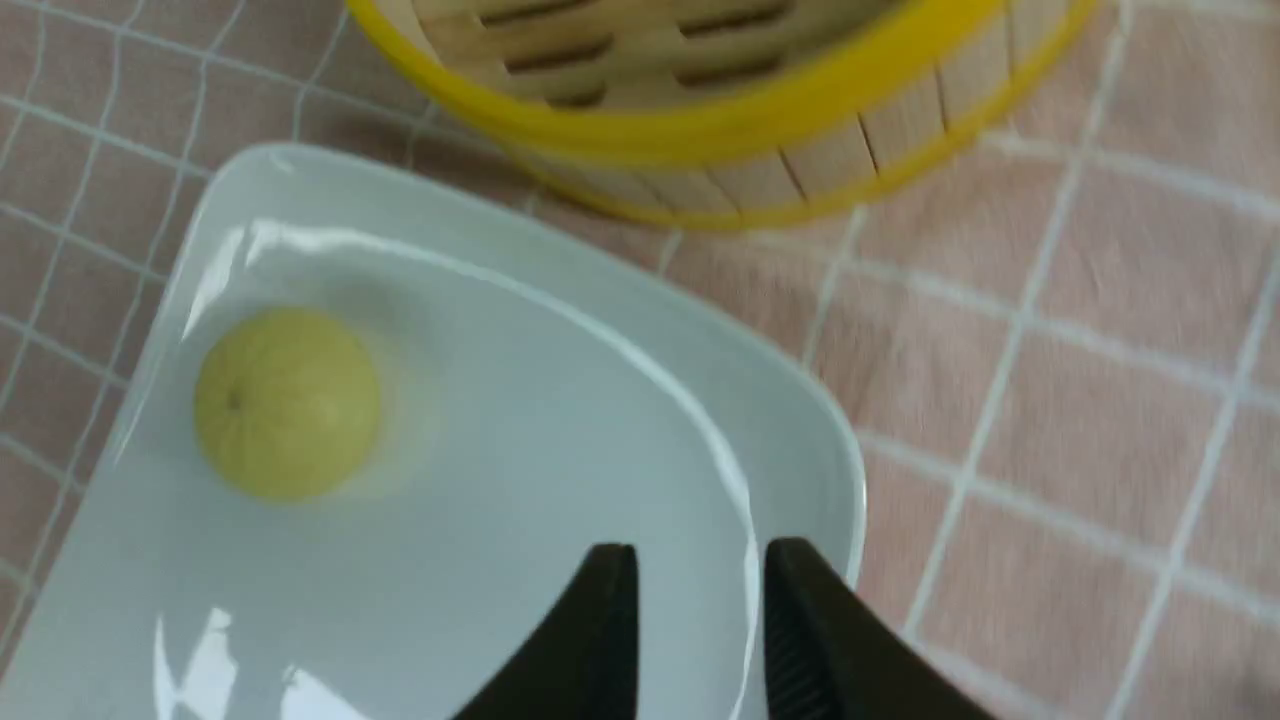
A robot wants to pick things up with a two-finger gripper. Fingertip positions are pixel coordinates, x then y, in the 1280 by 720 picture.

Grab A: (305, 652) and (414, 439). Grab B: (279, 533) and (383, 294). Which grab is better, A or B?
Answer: B

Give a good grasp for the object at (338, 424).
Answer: [[303, 535], [340, 281]]

